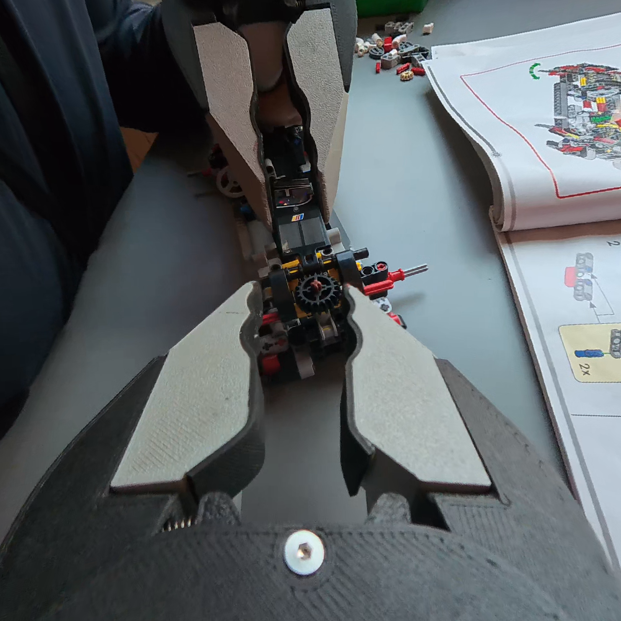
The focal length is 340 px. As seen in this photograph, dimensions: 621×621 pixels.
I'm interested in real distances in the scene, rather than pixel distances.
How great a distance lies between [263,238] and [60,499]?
0.668 ft

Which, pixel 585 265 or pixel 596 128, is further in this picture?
pixel 596 128

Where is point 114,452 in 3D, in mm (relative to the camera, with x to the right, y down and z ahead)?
(-40, 29, 66)

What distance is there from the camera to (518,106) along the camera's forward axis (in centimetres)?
25.9

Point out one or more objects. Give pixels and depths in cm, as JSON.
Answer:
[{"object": "open instruction booklet", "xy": [596, 145], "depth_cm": 21.2}, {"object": "grey table", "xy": [413, 197], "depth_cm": 25.2}]

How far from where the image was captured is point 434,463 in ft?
0.218

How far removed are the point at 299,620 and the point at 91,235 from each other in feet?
1.069

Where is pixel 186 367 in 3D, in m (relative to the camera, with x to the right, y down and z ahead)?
(-0.033, 0.016, 0.089)

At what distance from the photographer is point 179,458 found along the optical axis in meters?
0.065

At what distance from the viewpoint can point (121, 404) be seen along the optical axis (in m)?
0.077

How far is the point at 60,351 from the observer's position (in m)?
0.232

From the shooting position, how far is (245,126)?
0.560 feet

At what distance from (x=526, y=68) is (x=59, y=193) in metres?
0.391

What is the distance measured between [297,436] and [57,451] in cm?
14.3

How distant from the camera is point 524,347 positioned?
0.175m

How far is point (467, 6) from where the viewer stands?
1.374ft

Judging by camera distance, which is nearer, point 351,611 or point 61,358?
point 351,611

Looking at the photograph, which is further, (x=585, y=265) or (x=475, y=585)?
(x=585, y=265)
